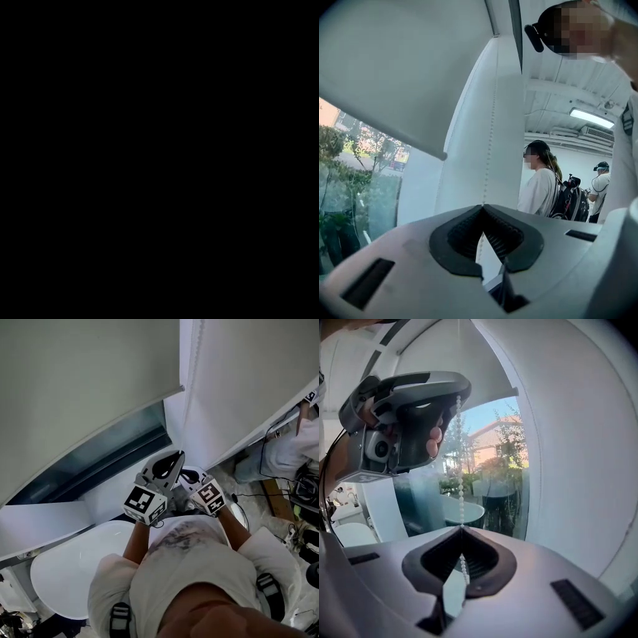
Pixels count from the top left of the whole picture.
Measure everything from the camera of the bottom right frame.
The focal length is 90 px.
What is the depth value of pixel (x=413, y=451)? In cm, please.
9.9 centimetres
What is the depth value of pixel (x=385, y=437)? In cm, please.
7.3 centimetres
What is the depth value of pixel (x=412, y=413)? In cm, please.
8.5 centimetres
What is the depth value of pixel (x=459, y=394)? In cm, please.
8.3 centimetres
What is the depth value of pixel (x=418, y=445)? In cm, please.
9.8 centimetres
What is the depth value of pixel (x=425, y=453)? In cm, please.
10.4 centimetres
